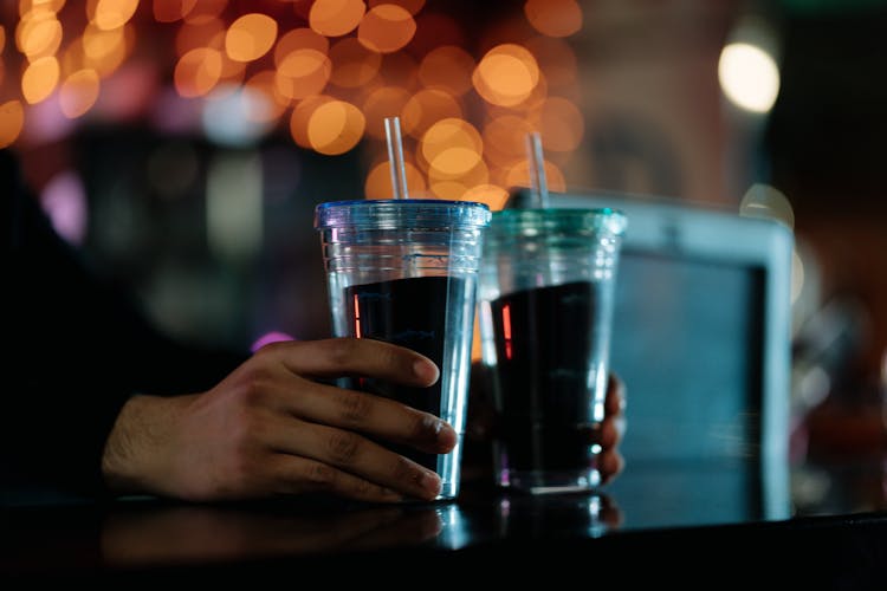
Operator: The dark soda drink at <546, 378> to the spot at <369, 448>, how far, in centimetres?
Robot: My estimate is 15.2 centimetres.
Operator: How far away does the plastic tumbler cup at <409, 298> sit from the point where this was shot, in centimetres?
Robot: 87.1 centimetres, roughly.
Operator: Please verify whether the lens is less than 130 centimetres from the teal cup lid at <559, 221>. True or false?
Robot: true
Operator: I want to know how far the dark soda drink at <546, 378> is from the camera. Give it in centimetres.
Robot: Somewhere near 96.2 centimetres.
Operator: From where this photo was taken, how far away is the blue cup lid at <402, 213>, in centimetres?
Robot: About 87.6 centimetres from the camera.
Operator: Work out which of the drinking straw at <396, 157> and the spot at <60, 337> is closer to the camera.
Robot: Pretty sure it's the drinking straw at <396, 157>.
